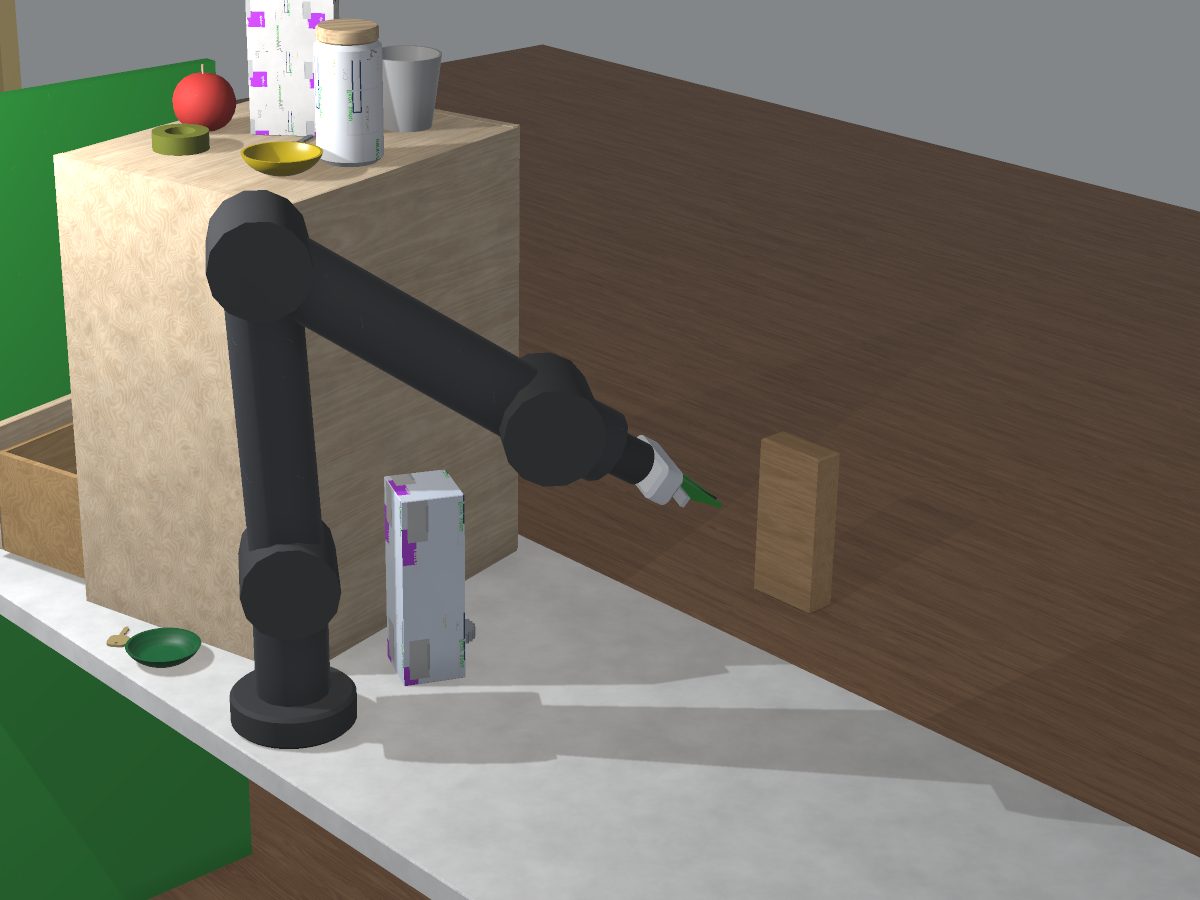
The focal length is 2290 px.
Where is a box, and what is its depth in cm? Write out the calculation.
Pixel: (425, 576)
Edge pixels: (424, 472), (428, 682)
Apparent size = sqrt((428 - 424)^2 + (682 - 472)^2) = 210 px
Actual size: about 22.2 cm
Distance = focal length * actual size / apparent size = 2290 * 22.2 / 210 = 242.1 cm
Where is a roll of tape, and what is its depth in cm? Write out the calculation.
Pixel: (180, 139)
Edge pixels: (152, 140), (208, 140)
Apparent size = 208 - 152 = 56 px
Actual size: about 5.7 cm
Distance = focal length * actual size / apparent size = 2290 * 5.7 / 56 = 233.1 cm
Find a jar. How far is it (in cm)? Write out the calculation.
Pixel: (349, 92)
Edge pixels: (346, 19), (351, 166)
Apparent size = sqrt((351 - 346)^2 + (166 - 19)^2) = 147 px
Actual size: about 14.7 cm
Distance = focal length * actual size / apparent size = 2290 * 14.7 / 147 = 229.0 cm
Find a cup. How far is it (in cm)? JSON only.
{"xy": [409, 87], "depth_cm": 245.1}
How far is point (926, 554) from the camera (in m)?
4.49
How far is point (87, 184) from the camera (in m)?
2.35
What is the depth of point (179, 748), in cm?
328.9
